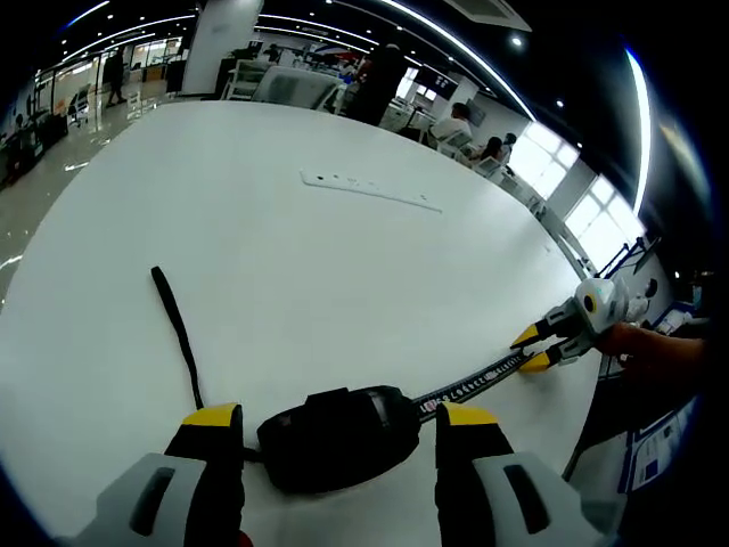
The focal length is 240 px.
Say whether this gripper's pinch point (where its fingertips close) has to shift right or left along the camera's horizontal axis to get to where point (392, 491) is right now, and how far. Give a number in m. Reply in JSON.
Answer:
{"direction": "right", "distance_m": 0.031}

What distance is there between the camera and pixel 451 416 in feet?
0.282

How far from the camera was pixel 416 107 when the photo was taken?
8.819 ft

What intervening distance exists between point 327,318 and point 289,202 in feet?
0.582

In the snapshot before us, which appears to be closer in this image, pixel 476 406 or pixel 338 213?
pixel 476 406

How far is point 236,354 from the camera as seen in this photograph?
0.169m

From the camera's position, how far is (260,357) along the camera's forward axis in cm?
17.6

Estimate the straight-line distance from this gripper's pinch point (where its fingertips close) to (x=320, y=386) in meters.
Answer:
0.072

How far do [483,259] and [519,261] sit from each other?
8.41 inches

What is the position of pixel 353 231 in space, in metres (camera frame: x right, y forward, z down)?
(0.006, 0.312, -0.076)

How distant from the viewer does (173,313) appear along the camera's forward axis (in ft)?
0.530

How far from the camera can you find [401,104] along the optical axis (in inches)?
108.67

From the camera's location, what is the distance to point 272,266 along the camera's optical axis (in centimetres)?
23.3

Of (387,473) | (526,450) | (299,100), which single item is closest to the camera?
(387,473)

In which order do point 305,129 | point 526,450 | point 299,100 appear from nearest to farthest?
1. point 526,450
2. point 305,129
3. point 299,100

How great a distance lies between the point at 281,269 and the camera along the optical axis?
234 millimetres

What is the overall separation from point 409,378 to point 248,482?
0.165 m

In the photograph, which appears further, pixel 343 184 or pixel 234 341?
pixel 343 184

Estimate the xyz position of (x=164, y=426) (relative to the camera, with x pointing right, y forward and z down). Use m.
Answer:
(-0.132, 0.113, 0.098)

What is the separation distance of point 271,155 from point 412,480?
49.9cm

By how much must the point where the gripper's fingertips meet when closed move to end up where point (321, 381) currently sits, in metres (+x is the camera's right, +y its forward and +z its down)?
(-0.026, 0.067, 0.015)

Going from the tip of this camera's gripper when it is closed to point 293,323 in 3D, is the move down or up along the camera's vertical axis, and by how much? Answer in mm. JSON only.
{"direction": "up", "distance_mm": 29}

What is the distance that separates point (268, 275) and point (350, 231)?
5.18 inches

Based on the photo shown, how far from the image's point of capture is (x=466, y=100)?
3159 mm

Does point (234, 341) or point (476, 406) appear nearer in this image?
point (234, 341)

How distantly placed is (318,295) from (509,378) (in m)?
0.273

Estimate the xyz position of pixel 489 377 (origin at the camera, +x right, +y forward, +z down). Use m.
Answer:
(0.169, 0.243, 0.107)
